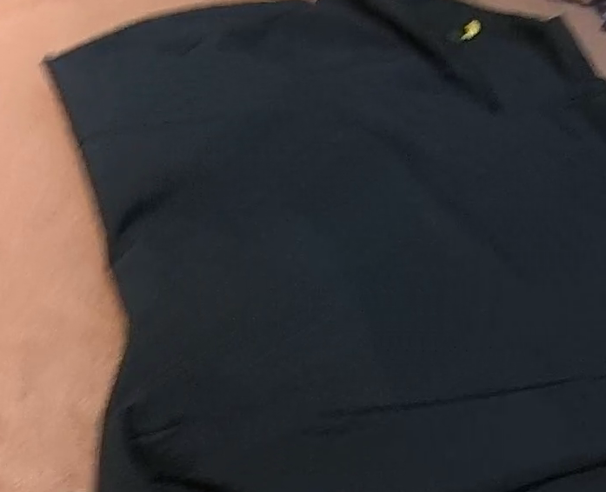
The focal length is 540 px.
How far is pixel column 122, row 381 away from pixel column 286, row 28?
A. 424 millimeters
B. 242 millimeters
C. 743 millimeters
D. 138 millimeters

B

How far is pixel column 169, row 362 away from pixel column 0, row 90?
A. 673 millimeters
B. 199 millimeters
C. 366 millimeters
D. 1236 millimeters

B

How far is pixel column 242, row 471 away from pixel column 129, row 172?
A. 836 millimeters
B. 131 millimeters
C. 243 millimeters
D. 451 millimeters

B

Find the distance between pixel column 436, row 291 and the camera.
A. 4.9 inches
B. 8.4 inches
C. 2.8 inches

B

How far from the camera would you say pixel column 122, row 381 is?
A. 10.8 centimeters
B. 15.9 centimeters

B

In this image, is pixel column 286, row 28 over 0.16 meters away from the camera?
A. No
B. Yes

B

